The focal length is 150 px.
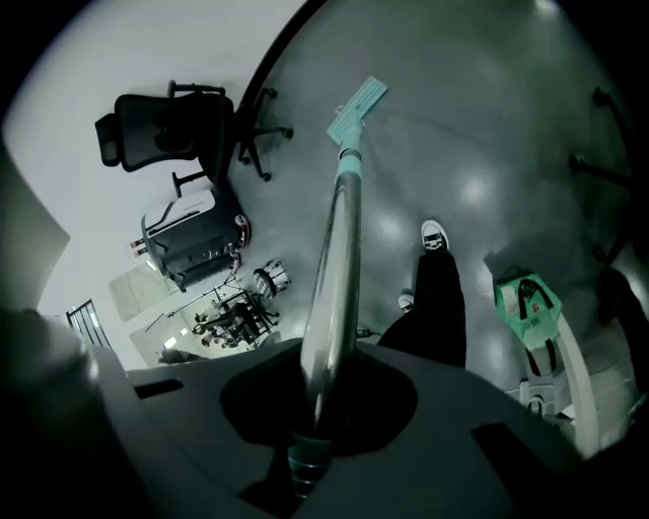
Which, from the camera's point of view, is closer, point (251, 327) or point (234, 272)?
point (251, 327)

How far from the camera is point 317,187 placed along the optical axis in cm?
87.7

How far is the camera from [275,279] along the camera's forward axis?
1.51 meters

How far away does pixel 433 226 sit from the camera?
0.55 metres

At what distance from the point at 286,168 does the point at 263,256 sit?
3.390ft

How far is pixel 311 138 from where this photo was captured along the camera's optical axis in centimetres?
75.7

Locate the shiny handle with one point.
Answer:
(340,253)

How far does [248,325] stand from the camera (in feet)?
6.38

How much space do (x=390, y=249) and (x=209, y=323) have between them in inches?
92.13

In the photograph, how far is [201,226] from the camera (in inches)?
50.24

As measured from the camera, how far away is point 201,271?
6.178 feet

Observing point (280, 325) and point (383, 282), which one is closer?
point (383, 282)

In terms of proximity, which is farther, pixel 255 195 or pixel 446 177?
pixel 255 195

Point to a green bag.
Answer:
[526,301]

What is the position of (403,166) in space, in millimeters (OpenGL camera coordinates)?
(337, 403, -561)

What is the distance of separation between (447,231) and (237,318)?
2.43m

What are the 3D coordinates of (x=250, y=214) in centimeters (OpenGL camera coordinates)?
(-77.9, 47.7, -148.5)

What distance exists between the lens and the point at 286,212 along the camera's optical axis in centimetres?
113.9

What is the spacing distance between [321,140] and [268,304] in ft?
7.28
